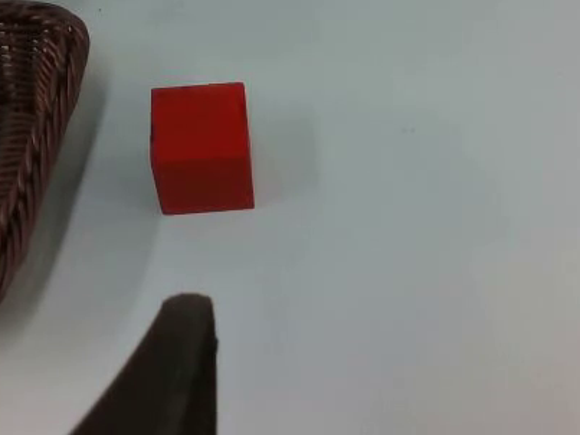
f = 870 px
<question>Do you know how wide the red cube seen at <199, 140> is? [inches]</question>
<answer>1.9</answer>
